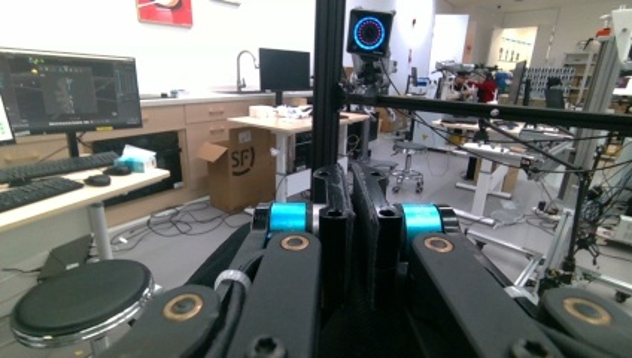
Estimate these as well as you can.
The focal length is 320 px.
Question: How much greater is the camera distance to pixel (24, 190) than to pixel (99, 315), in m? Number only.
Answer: 0.30

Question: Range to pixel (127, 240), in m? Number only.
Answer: 2.04

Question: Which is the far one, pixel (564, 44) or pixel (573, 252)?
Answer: pixel (564, 44)

